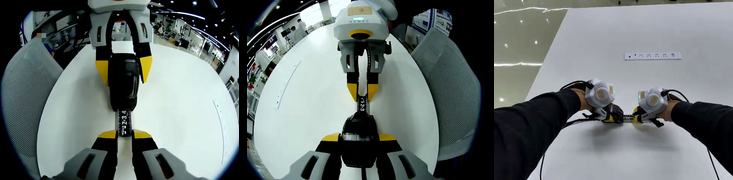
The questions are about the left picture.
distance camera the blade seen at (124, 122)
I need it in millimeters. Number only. 123
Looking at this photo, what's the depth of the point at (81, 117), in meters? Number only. 0.140
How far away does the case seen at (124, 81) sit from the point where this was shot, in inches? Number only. 4.4
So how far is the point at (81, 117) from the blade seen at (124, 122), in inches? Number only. 3.4
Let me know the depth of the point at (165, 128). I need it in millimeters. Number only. 122
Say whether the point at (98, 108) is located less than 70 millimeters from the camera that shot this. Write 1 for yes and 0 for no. 0
